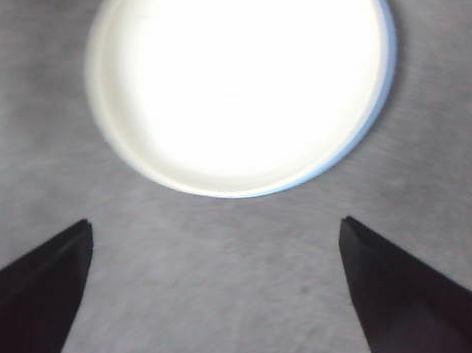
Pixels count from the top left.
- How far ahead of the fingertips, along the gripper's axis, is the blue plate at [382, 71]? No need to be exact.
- roughly 19 cm
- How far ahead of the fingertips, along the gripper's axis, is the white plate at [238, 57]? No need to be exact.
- roughly 24 cm
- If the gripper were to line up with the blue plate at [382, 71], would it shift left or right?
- right
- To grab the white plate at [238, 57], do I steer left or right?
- right
